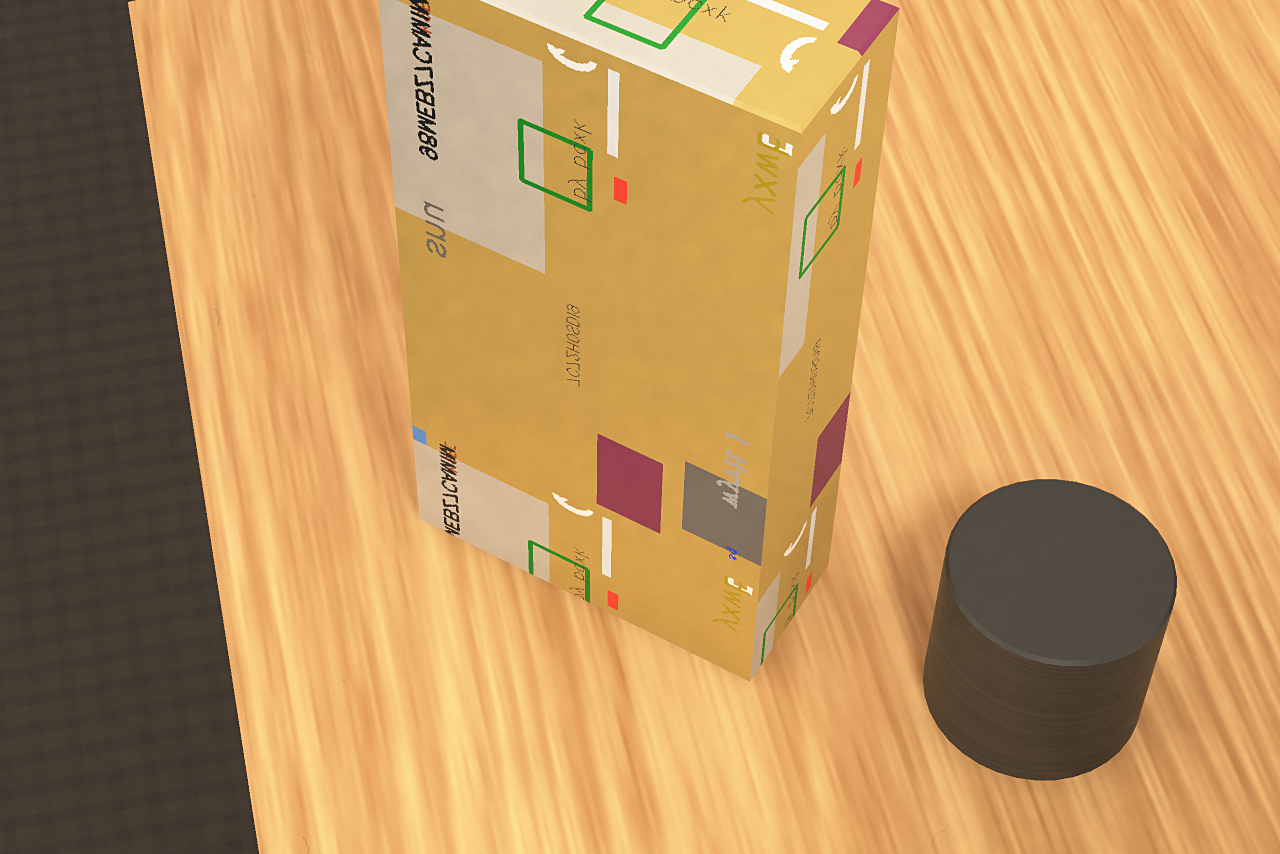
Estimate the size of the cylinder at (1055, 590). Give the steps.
Real size ~ 6.4 cm
Edges: (1003, 773), (1086, 484)
Size in the image = sqrt((1086 - 1003)**2 + (773 - 484)**2) = 301 px
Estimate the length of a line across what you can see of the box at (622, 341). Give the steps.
Real size ~ 9.5 cm
Edges: (405, 341), (856, 341)
Size in the image = 856 - 405 = 451 px
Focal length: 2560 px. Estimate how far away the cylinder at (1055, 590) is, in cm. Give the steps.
Distance from the camera = focal length * real size / size in the image = 2560 * 6.4 / 301 = 54.4 cm
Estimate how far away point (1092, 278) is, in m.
0.637
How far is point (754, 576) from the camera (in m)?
0.529
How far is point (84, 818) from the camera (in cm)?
139.2
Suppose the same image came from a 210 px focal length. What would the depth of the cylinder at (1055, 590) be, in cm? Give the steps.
Distance from the camera = focal length * real size / size in the image = 210 * 6.4 / 301 = 4.5 cm
